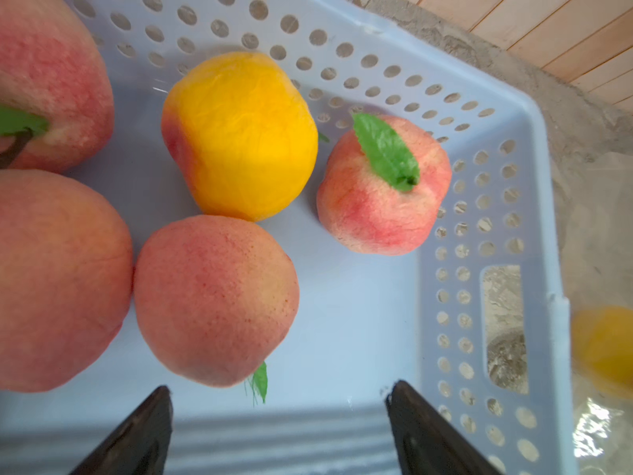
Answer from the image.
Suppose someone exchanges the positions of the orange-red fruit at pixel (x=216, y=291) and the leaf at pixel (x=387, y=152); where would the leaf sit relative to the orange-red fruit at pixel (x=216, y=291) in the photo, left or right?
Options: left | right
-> left
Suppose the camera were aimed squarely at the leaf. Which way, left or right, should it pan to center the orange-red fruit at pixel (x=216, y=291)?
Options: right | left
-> left
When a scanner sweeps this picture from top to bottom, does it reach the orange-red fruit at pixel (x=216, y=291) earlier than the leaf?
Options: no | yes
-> no
